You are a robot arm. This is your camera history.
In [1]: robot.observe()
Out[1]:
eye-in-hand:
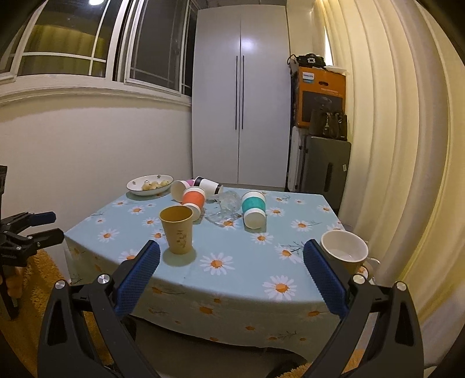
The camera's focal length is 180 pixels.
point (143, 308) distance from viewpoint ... 35.0cm
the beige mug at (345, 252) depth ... 29.1cm
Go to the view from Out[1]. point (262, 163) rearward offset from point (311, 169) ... 57.1cm
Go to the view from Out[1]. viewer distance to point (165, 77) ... 125.3cm
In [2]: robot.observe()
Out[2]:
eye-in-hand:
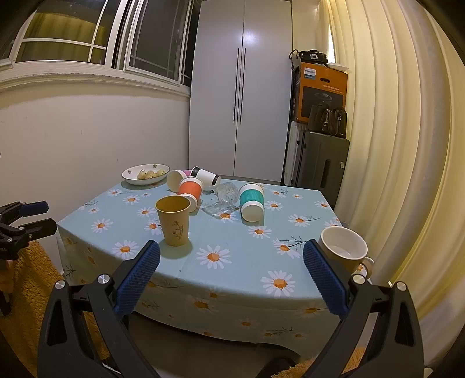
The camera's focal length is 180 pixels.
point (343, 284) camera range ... 6.4cm
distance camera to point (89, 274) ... 35.2cm
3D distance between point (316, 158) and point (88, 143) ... 143.9cm
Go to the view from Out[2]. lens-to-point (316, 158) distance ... 118.7cm
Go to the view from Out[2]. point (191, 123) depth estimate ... 175.2cm
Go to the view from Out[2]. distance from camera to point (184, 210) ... 31.8cm
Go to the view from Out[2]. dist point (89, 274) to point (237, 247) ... 44.3cm
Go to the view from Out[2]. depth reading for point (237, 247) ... 35.9cm
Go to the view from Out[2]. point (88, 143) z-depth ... 65.1cm
